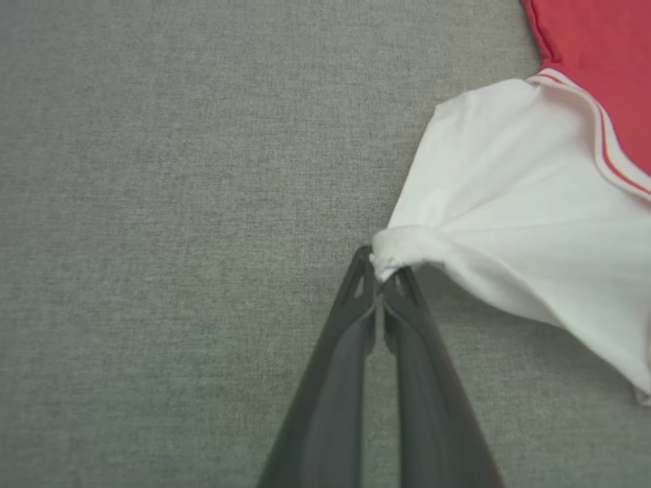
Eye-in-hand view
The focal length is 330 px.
depth of the spot at pixel (3, 251)
[inches] Tell me briefly.
Maybe 5.3 inches.
If I'm looking through this camera, how far away is the spot at pixel (14, 469)? [inches] Tell me briefly.
About 4.4 inches.
Say the depth of the spot at pixel (642, 169). [inches] Tell me briefly.
Roughly 5.2 inches from the viewpoint.
